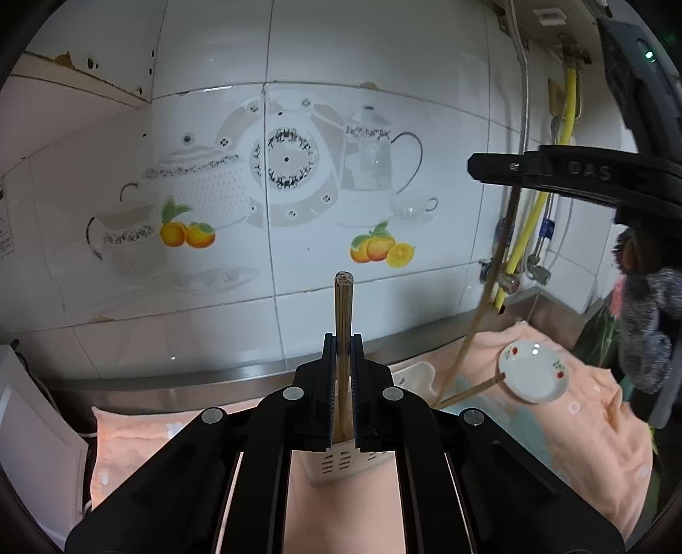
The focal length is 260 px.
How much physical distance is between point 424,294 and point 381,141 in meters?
0.25

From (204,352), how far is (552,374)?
0.67 m

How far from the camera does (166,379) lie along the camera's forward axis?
30.1 cm

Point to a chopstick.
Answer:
(343,315)

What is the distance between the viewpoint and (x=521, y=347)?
0.49 metres

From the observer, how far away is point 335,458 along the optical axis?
0.24 metres

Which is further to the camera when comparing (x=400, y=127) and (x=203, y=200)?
(x=400, y=127)

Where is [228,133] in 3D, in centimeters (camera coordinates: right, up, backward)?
(-11.5, 14.2, -21.8)

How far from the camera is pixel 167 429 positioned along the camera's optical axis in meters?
0.30

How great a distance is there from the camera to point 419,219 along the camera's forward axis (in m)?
0.35

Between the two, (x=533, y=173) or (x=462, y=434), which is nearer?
(x=462, y=434)

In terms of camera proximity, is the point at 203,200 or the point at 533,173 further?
the point at 203,200

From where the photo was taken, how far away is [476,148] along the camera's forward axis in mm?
326

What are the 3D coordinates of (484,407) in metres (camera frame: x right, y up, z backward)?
(0.263, -0.247, -0.396)

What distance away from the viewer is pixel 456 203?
1.174ft

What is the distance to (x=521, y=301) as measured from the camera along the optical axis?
525 mm

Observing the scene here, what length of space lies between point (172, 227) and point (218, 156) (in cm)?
9.1

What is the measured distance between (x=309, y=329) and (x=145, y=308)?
0.744ft
